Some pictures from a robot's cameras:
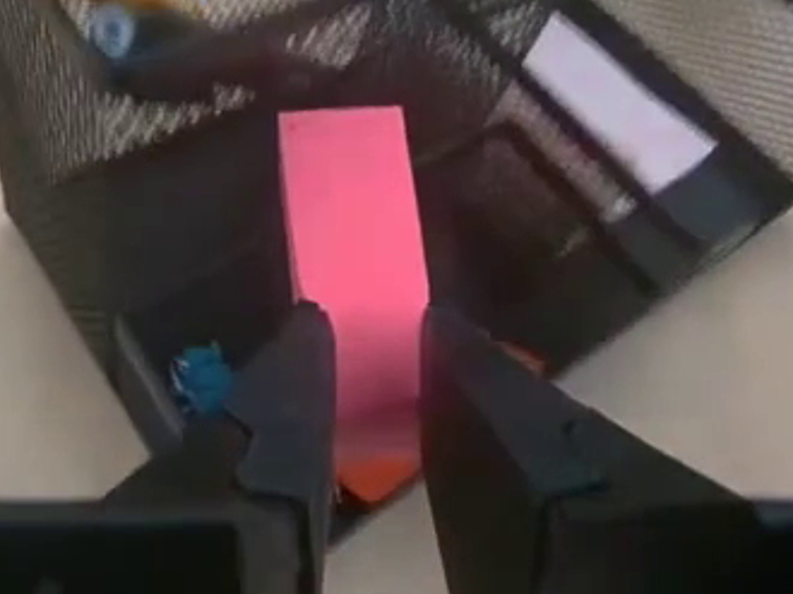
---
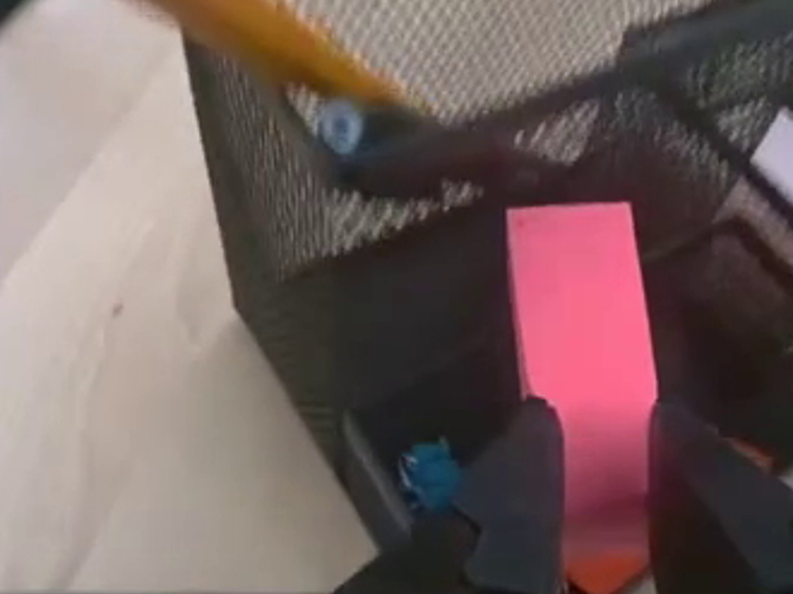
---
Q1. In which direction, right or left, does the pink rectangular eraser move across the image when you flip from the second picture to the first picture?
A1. left

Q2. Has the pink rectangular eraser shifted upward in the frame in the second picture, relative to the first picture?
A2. no

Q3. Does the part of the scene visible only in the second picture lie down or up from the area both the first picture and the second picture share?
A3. up

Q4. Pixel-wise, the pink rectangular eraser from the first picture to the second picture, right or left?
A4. right

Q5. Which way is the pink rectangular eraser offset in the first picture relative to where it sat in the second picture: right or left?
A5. left

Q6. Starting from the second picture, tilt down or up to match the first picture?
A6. down

